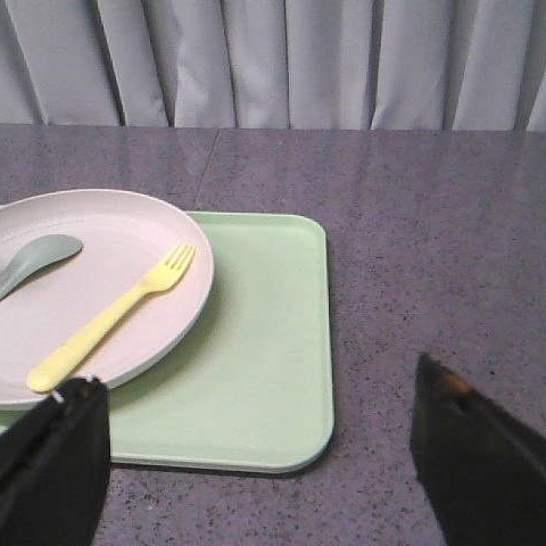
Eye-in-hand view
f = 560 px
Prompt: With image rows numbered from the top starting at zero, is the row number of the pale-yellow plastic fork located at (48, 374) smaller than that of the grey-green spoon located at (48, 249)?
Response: no

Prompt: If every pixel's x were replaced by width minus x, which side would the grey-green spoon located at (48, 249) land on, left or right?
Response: right

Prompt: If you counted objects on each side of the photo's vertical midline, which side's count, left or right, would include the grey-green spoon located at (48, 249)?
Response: left

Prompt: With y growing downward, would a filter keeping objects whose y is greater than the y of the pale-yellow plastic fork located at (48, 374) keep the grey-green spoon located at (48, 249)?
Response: no

